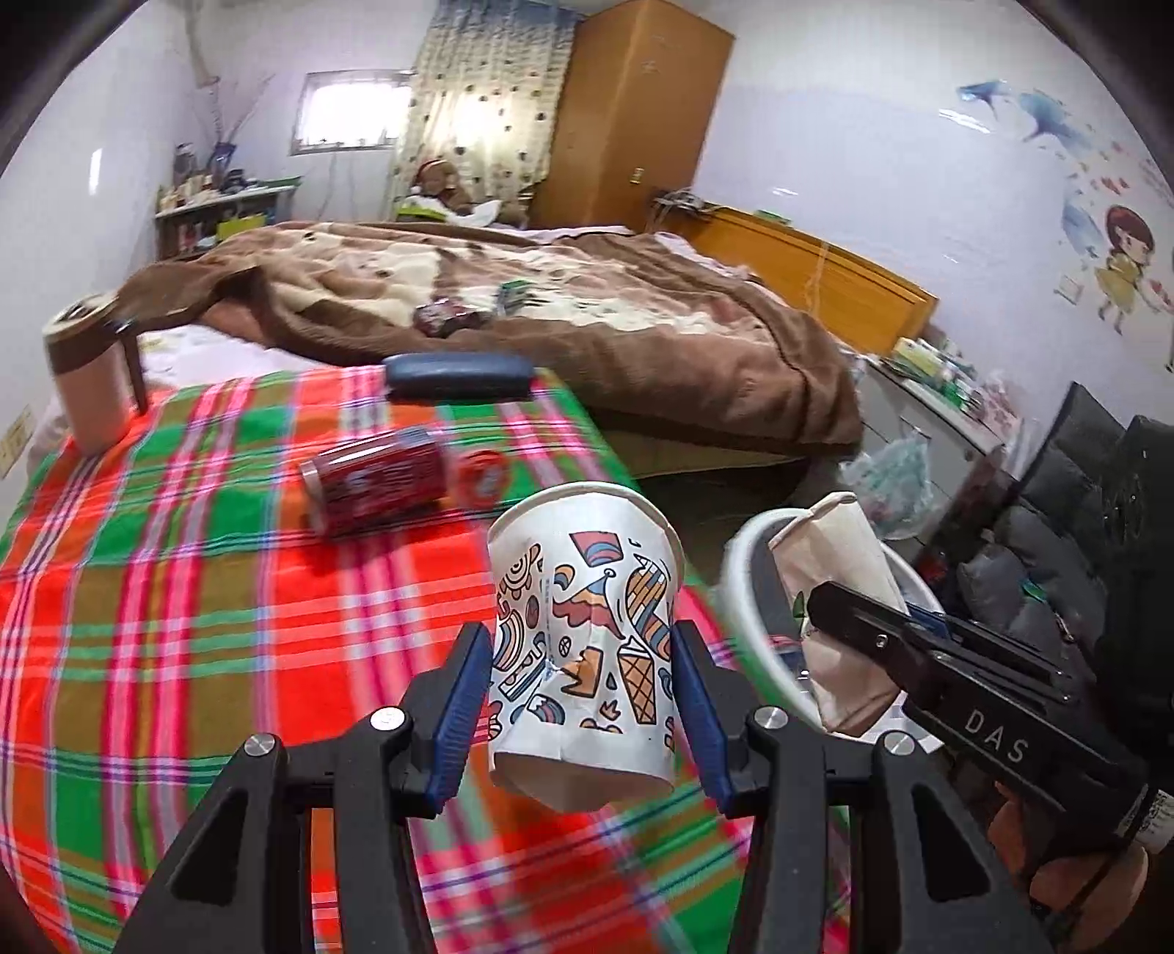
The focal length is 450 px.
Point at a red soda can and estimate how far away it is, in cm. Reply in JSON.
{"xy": [378, 478], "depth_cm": 23.1}
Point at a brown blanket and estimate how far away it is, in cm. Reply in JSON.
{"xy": [587, 309], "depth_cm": 91.9}
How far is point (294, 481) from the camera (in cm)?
26.4
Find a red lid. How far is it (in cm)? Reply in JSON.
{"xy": [483, 473], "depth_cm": 27.9}
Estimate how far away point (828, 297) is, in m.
1.246
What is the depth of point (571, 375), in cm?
66.1
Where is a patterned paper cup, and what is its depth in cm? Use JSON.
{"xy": [587, 630], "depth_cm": 9.6}
